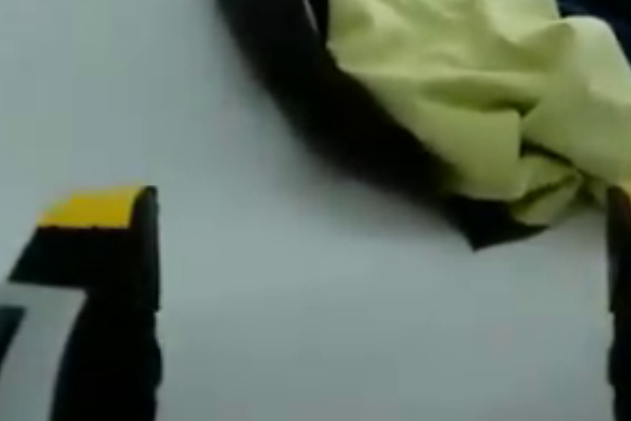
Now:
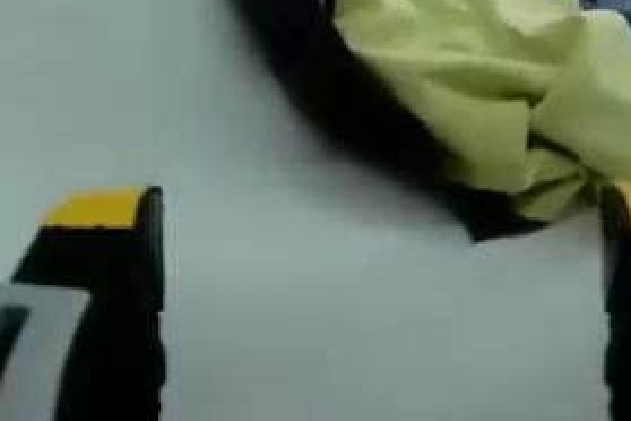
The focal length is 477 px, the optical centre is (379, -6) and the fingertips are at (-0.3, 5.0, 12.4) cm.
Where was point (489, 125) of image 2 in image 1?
[482, 136]
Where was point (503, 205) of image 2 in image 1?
[501, 212]
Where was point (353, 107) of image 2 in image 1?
[348, 126]
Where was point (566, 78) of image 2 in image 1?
[556, 85]
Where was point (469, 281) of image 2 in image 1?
[468, 289]
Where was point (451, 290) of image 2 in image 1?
[449, 298]
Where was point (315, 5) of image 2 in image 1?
[308, 28]
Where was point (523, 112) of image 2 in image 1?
[515, 121]
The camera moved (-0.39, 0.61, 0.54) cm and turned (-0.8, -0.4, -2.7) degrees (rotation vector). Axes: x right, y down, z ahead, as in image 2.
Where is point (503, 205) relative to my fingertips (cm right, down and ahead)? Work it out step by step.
Match in image 1: (501, 212)
Lens distortion: too large to triangulate
Depth ≈ 21.0 cm
Right of the camera ≈ 6.0 cm
Down from the camera ≈ 10.2 cm
From the fingertips = (right, down, depth) - fingertips = (6.0, 10.2, 21.0) - (-0.3, 5.0, 12.4) = (6.3, 5.2, 8.6) cm
Between the fingers? no
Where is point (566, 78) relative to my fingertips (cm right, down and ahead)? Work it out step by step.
Match in image 1: (556, 85)
Lens distortion: too large to triangulate
Depth ≈ 22.4 cm
Right of the camera ≈ 9.4 cm
Down from the camera ≈ 4.2 cm
From the fingertips = (right, down, depth) - fingertips = (9.4, 4.2, 22.4) - (-0.3, 5.0, 12.4) = (9.7, -0.8, 10.0) cm
Between the fingers? no
